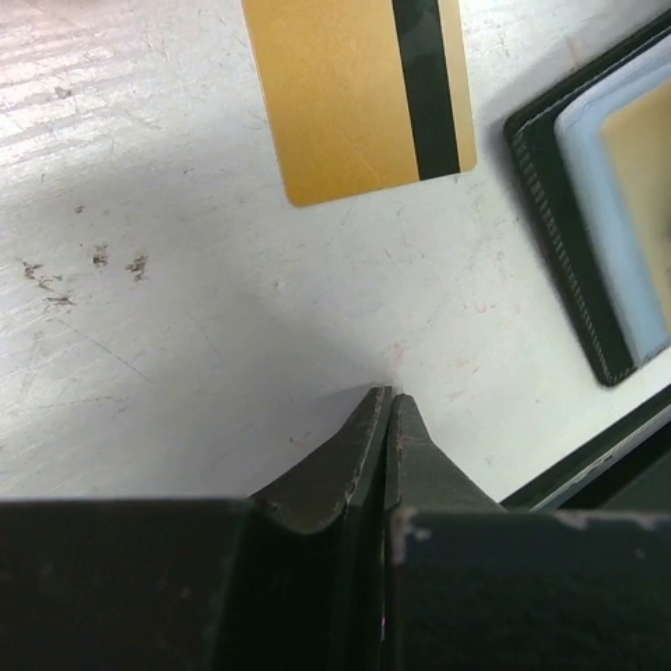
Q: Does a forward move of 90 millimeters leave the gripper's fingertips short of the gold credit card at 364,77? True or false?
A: false
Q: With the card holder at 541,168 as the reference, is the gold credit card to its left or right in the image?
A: left
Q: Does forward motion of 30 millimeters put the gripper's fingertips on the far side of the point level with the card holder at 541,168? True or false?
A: false
